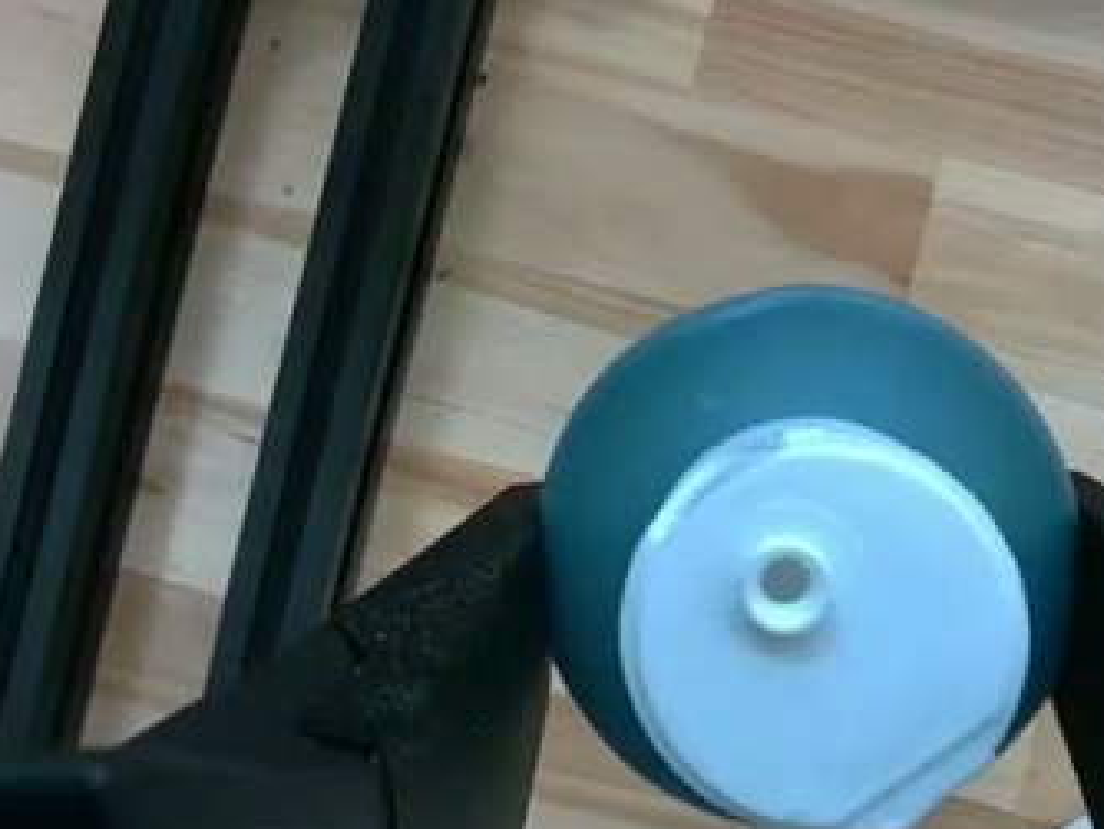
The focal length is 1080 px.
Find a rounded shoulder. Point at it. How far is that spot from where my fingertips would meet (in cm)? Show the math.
Where the fingertips would meet: pixel (786, 526), depth ≈ 11.0 cm
Rounded shoulder: pixel (596, 526), depth ≈ 8.8 cm
Ahead = object depth − fingertip depth = 8.8 − 11.0 = -2.2 cm
Right of the fingertips ≈ -1.7 cm
Down from the fingertips ≈ -0.4 cm
Total distance = √(ahead² + right² + down²) = √((-2.2)² + (-1.7)² + (-0.4)²) = 2.8 cm
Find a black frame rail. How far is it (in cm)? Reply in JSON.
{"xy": [335, 229], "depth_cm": 21.8}
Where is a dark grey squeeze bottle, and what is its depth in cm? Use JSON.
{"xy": [801, 543], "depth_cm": 7.8}
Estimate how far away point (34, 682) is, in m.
0.223
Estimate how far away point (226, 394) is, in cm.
24.1
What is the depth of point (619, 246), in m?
0.234
